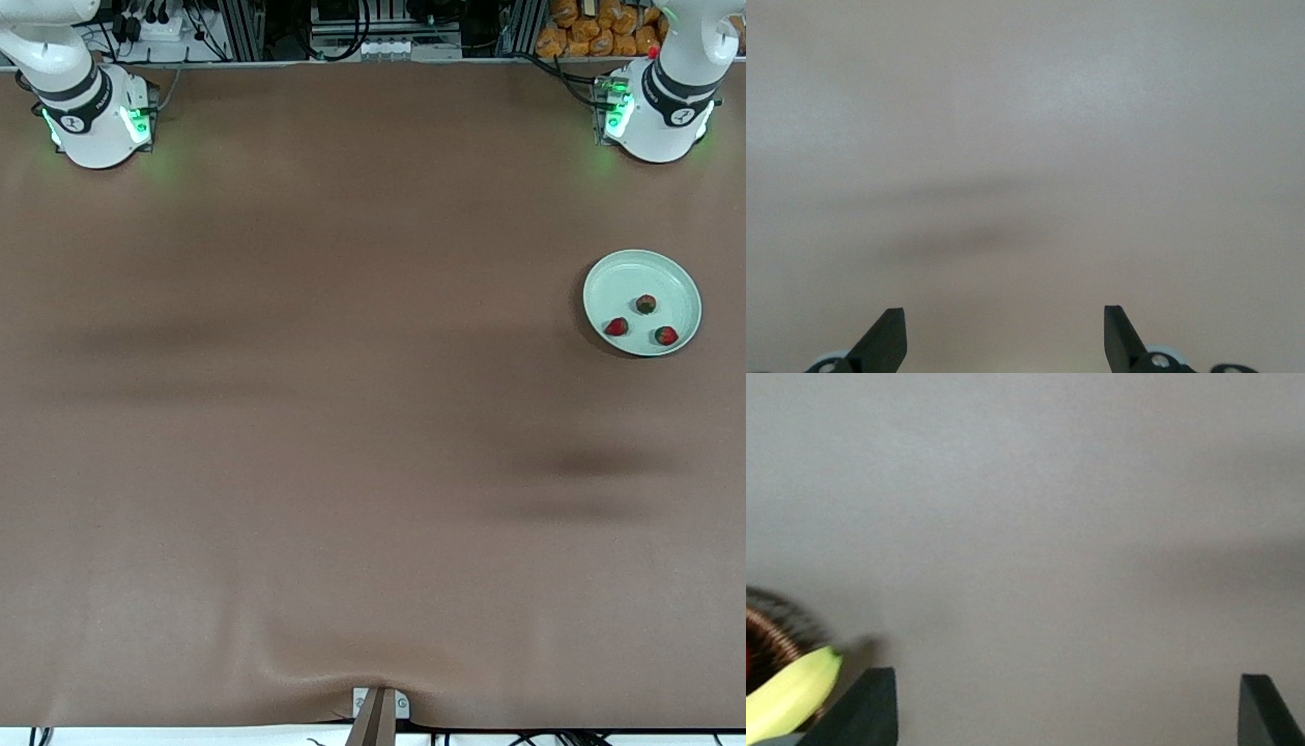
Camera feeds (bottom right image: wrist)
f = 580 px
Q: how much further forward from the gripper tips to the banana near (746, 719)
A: 218 mm
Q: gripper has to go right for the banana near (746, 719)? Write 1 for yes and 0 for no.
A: 0
